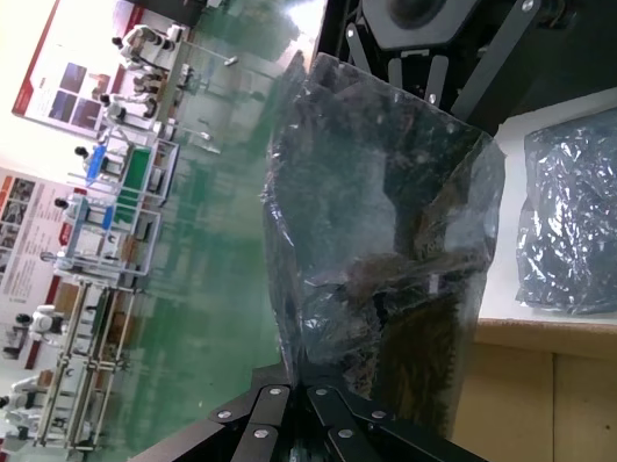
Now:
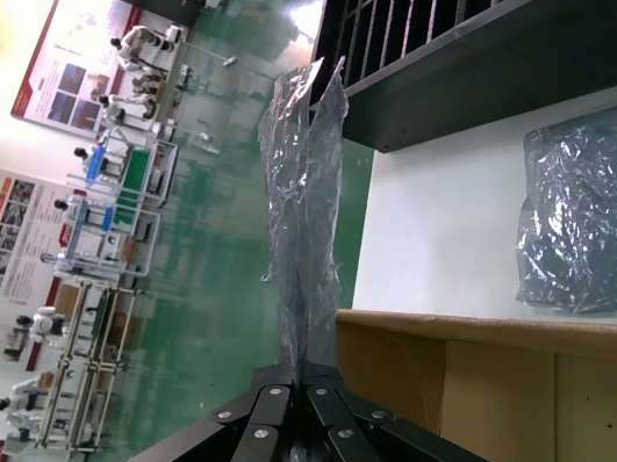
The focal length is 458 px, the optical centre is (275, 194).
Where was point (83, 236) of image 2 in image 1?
[83, 234]
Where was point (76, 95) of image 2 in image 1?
[77, 94]
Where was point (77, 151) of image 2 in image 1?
[77, 150]
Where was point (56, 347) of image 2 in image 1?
[55, 346]
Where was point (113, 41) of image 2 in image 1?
[114, 40]
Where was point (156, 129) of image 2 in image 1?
[156, 128]
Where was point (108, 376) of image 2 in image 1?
[107, 375]
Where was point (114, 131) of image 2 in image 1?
[115, 130]
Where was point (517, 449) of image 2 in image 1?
[515, 450]
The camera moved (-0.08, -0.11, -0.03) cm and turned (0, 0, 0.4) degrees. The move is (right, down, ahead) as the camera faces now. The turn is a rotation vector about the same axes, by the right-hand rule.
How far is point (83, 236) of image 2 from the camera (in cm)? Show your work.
Match in image 1: (83, 234)
Lens distortion: small
With the camera's turn undone = (83, 234) rotated by (0, 0, -0.4) degrees = (83, 235)
Shift in y = 235 - 236 = -1 px, too small to triangulate
Depth ~ 619.4 cm
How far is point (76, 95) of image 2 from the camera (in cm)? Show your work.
Match in image 1: (77, 94)
Lens distortion: small
With the camera's turn undone = (77, 94) rotated by (0, 0, -0.4) degrees = (76, 95)
Shift in x = 76 - 76 = 0 px, too small to triangulate
Depth ~ 671.1 cm
